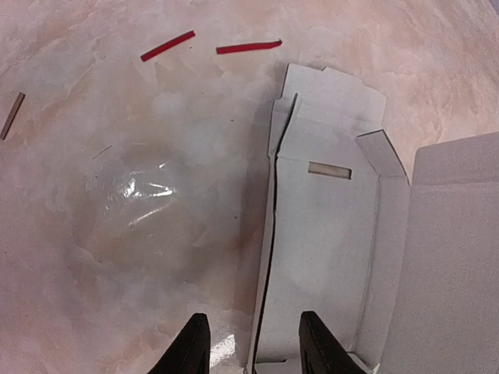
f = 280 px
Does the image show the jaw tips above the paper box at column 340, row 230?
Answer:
nope
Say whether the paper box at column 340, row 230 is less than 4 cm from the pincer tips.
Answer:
nope
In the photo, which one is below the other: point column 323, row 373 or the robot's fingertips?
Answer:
point column 323, row 373
